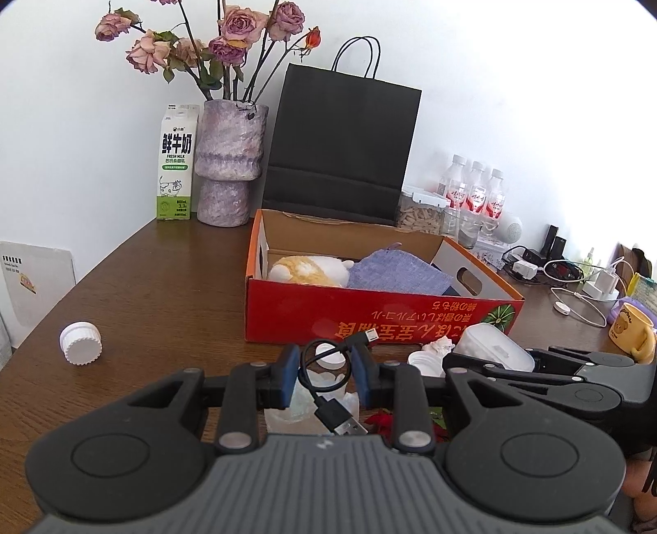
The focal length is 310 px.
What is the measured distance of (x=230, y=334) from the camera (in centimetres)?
29.2

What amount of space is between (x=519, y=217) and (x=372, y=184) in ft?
1.608

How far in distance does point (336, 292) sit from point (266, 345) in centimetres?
8.8

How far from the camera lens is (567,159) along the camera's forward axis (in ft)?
2.150

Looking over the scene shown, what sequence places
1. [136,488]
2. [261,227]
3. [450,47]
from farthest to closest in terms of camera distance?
[450,47] > [261,227] > [136,488]

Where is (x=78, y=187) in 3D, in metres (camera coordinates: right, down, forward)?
(-0.643, -0.229, 0.578)

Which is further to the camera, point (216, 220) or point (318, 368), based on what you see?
point (216, 220)

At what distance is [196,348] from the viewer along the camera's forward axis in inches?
10.37

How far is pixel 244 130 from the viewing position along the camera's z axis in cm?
48.3

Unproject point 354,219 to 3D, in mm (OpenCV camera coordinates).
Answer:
(53, -106, 579)

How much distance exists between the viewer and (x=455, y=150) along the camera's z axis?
63.9cm

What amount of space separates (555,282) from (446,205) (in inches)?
16.48

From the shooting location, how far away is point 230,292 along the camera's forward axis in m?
0.362

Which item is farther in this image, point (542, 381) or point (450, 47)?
point (450, 47)

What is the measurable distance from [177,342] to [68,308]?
6.11 inches

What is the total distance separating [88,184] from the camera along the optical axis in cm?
58.0

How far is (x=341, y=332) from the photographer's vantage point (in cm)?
29.4

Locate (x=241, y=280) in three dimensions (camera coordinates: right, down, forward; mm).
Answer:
(-111, 7, 392)

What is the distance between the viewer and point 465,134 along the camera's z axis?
62.3 centimetres

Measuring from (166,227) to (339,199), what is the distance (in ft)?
1.089

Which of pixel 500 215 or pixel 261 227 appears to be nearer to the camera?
pixel 261 227

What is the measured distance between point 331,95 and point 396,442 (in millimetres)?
557

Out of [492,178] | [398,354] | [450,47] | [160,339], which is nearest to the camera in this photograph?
[160,339]
